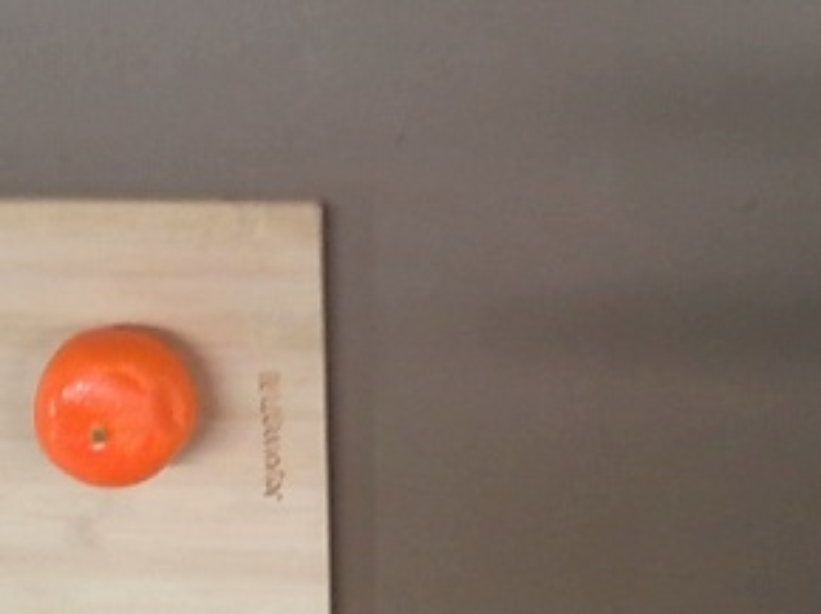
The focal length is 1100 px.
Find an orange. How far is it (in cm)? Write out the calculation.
Location: (117, 389)
Endpoints: (35, 406), (196, 406)
Span in the image = 196 - 35 = 161 px
Actual span ≈ 7.3 cm
Depth = focal length * actual span / span in the image = 1100 * 7.3 / 161 = 49.9 cm
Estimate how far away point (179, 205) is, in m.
0.520
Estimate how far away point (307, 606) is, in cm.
58.7
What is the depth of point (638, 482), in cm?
56.4
